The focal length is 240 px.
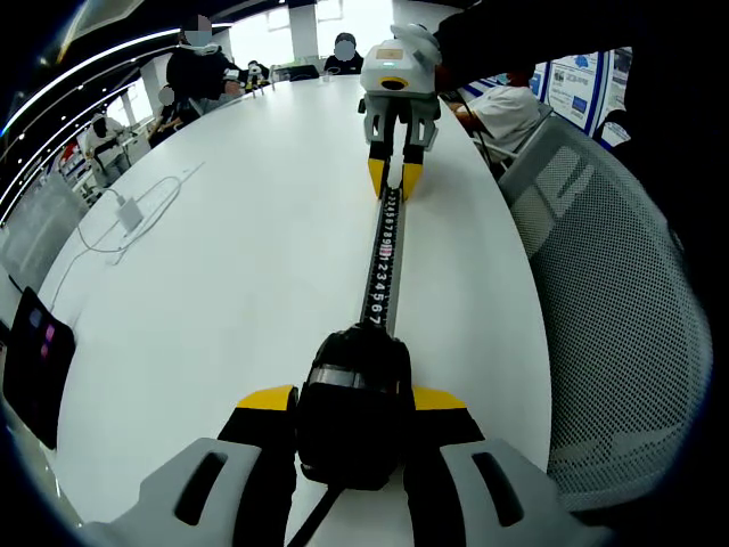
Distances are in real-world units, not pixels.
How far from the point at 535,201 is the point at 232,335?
41.3 centimetres

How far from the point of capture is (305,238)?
248 millimetres

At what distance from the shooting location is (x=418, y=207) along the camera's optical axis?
0.277 metres

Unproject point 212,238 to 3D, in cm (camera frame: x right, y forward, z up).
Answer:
(-18.0, 25.6, 4.8)

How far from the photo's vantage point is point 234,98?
1004 millimetres

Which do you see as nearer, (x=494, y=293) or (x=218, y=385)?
(x=218, y=385)

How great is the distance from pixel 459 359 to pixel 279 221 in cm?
23.6

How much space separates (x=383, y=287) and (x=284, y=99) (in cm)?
97.3

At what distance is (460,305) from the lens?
19.8cm

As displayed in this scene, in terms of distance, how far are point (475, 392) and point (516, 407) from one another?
0.139 feet

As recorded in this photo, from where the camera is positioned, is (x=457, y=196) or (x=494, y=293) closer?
(x=494, y=293)

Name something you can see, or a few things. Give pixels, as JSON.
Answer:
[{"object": "grey mesh chair", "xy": [616, 286]}]

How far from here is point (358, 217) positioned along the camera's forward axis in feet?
0.877

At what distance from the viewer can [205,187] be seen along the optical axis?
33.8cm

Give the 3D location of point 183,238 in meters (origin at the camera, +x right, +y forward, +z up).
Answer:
(-0.236, 0.261, 0.052)

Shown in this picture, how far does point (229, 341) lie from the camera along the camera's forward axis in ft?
0.591

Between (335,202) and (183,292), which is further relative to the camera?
(335,202)

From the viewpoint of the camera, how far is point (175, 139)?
2.108 ft
